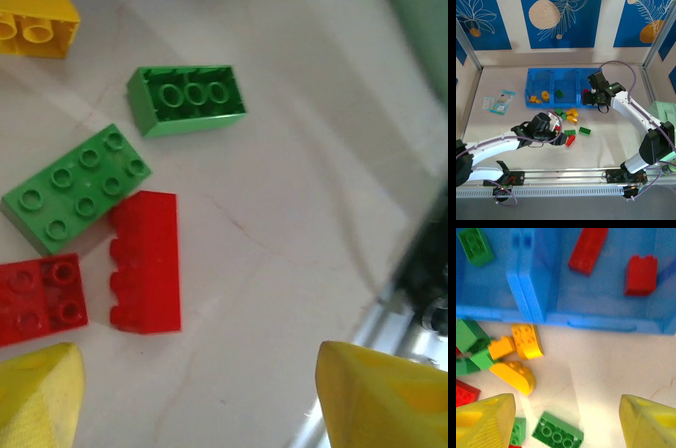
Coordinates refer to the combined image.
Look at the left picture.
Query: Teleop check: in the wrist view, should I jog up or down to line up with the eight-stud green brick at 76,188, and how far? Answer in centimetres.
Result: up 1.2 cm
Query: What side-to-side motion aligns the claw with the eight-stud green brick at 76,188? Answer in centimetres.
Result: left 5.4 cm
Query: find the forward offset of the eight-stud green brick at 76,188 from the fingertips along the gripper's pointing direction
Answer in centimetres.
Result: 8.8 cm
